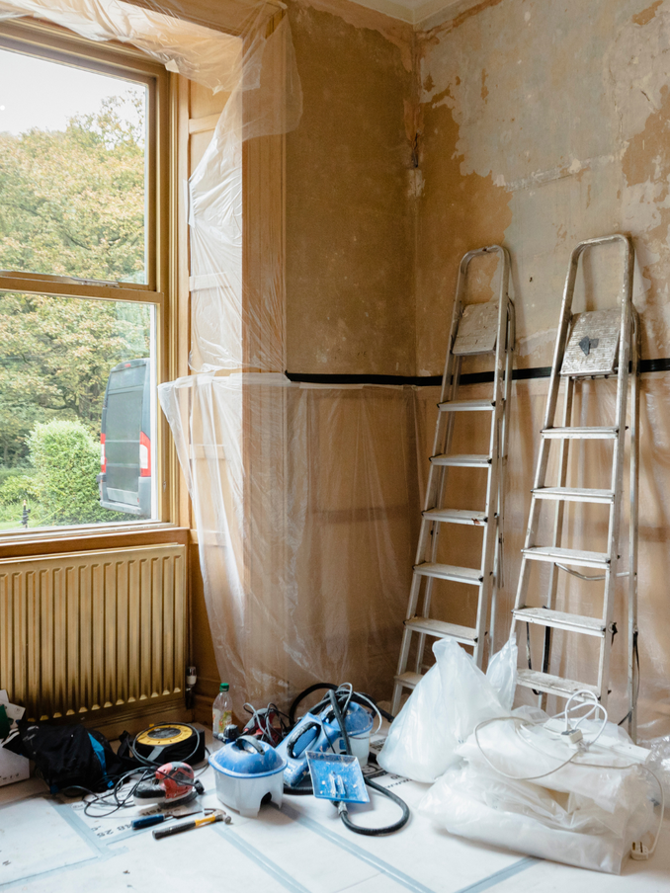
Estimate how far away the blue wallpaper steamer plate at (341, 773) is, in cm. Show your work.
Edge pixels: (307, 751), (368, 802)
Real size ≈ 26.6 cm
Apparent size = √((368 - 307)² + (802 - 751)²) = 80 px
Focal length ≈ 850 px
Distance = focal length · real size / apparent size = 850 · 26.6 / 80 = 282.6 cm
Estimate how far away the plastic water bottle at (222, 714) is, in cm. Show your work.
Edge pixels: (223, 682), (223, 739)
Real size ≈ 22.7 cm
Apparent size = 739 - 682 = 57 px
Distance = focal length · real size / apparent size = 850 · 22.7 / 57 = 338.5 cm
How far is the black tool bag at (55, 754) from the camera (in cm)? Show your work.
Edge pixels: (3, 746), (106, 746)
Real size ≈ 35.7 cm
Apparent size = 106 - 3 = 103 px
Distance = focal length · real size / apparent size = 850 · 35.7 / 103 = 294.6 cm
